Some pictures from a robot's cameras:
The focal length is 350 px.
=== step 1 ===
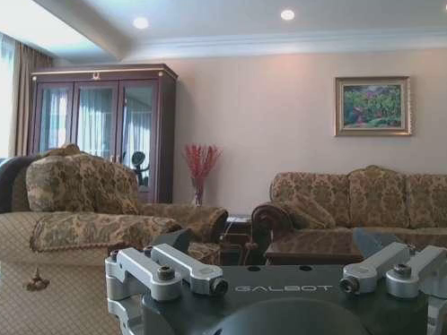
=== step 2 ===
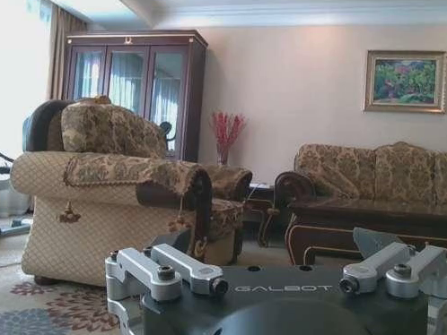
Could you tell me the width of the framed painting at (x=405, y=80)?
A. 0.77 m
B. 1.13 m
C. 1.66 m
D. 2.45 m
A. 0.77 m
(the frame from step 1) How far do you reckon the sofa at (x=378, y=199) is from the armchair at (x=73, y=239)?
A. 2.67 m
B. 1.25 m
A. 2.67 m
